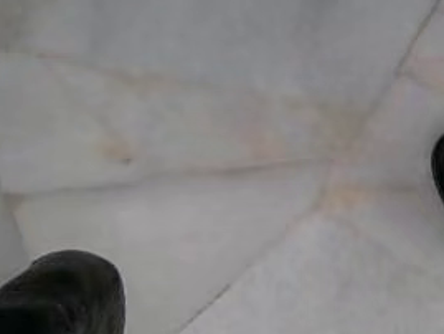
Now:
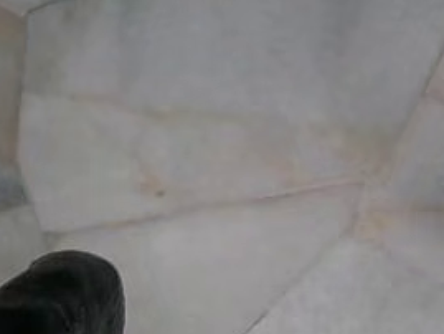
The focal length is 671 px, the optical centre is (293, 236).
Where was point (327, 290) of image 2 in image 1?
[292, 265]
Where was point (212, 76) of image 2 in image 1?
[186, 43]
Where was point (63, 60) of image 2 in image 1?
[33, 17]
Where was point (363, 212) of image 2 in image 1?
[333, 189]
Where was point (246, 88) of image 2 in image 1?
[221, 57]
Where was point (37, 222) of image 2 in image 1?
out of view
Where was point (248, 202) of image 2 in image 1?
[216, 173]
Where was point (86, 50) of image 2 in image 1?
[58, 8]
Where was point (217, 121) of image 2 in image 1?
[189, 89]
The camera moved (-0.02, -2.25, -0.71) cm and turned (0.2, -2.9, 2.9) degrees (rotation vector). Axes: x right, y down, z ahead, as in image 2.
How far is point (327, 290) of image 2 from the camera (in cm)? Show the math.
Same point in image 1: (292, 265)
Lens distortion: small
With the camera's turn undone = (292, 265) rotated by (-0.2, 2.9, -2.9) degrees = (328, 267)
Shift in y = 267 - 290 = -23 px
Pixels from centre = 267 - 236 = 31 px
Depth = (focal length · move down - pixels from centre · move ahead) / shift = (671 · (-2.25) - 31 · (-0.71)) / (-23) = (-1509.75 - (-22.01)) / (-23) = -1487.74 / (-23) = 64.7 cm
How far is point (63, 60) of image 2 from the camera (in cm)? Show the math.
Same point in image 1: (33, 17)
Lens distortion: small
With the camera's turn undone = (33, 17) rotated by (-0.2, 2.9, -2.9) degrees = (61, 36)
Shift in y = 36 - 60 = -24 px
Pixels from centre = 36 - 236 = -200 px
Depth = (focal length · move down - pixels from centre · move ahead) / shift = (671 · (-2.25) - (-200) · (-0.71)) / (-24) = (-1509.75 - 142) / (-24) = -1651.75 / (-24) = 68.8 cm
